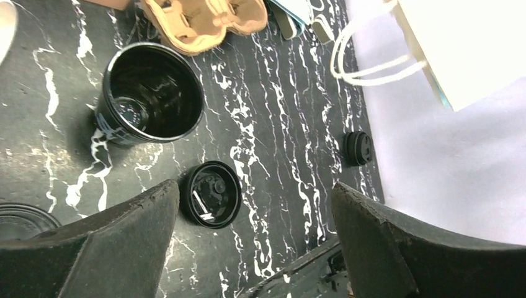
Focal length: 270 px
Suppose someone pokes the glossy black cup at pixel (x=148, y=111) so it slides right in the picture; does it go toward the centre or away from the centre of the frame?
Toward the centre
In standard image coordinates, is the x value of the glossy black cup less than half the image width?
Yes
